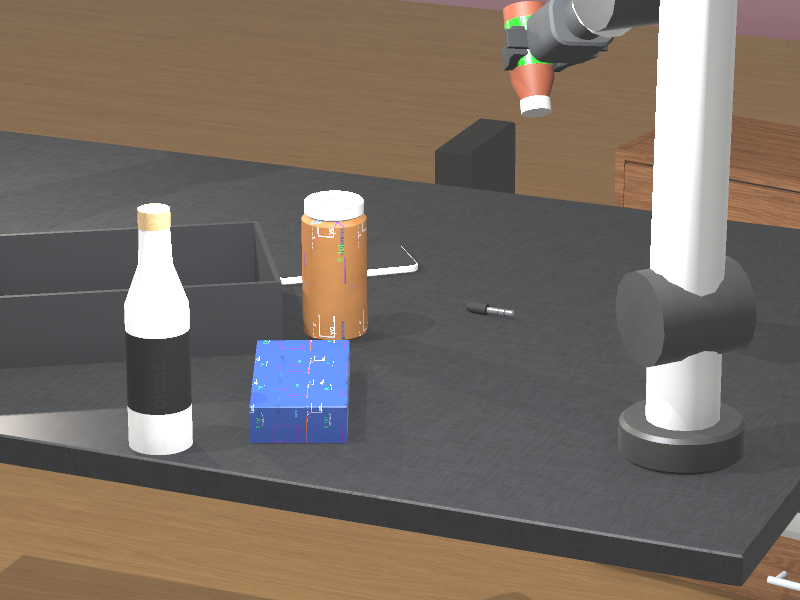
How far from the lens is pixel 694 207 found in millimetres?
2835

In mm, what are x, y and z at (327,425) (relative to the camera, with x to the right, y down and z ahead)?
(-68, 117, 2969)

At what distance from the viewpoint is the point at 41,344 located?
3.162 m

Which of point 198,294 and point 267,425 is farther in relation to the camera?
point 198,294

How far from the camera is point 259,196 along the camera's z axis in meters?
3.692

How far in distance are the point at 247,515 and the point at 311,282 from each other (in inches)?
68.94

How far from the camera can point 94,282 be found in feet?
11.004

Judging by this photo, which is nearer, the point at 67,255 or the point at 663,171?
the point at 663,171

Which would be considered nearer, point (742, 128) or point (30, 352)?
point (30, 352)

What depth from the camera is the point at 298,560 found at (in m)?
4.760

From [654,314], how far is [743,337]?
0.092 meters

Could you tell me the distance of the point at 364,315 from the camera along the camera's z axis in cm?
323.3

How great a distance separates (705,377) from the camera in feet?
9.503

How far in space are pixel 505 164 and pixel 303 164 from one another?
4.331 feet

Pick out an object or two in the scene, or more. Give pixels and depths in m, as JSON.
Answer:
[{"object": "plug", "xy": [487, 309], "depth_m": 3.303}, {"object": "jar", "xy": [334, 266], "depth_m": 3.195}]

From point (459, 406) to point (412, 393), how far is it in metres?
0.057

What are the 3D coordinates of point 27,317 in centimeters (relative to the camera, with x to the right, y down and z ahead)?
(-36.9, 1.7, 315.0)

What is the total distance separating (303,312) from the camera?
323.8cm
